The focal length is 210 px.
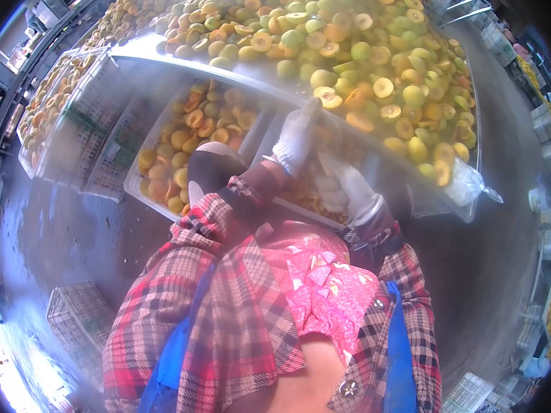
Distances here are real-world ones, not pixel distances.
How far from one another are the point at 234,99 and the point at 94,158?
64.8 cm

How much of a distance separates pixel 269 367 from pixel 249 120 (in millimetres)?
668

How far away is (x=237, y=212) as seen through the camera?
337 mm

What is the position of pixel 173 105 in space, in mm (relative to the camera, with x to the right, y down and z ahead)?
(-376, -381, 656)

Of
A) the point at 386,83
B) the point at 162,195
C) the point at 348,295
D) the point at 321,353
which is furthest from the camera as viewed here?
the point at 162,195

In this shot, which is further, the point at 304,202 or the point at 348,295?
the point at 304,202

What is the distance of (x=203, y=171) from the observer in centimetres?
43.3

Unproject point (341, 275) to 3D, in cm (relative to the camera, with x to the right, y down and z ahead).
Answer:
(9.5, 9.9, 28.2)

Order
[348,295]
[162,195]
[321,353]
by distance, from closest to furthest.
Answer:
[321,353]
[348,295]
[162,195]

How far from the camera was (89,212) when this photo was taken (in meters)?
0.883

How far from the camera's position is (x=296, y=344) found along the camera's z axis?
158 mm

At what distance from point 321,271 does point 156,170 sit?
0.639 meters

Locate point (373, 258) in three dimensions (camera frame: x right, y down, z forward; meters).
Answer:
(0.165, 0.086, 0.320)

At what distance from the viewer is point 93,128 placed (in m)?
0.560

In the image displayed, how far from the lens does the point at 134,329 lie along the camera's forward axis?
0.408 ft

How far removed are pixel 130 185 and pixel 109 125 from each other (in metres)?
0.336

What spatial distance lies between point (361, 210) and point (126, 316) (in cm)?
37.5

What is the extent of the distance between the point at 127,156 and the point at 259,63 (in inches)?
30.41

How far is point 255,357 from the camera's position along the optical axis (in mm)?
138

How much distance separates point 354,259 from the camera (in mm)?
335

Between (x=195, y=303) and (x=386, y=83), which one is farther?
(x=386, y=83)

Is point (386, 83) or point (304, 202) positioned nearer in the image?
point (386, 83)

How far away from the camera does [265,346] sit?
14.8 cm
